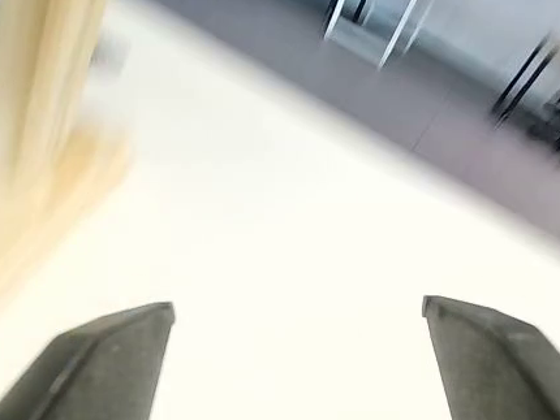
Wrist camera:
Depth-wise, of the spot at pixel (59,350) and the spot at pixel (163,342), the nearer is the spot at pixel (59,350).
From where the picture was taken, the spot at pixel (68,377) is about 6.2 cm away.
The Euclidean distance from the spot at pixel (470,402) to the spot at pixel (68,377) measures 7.2 cm.
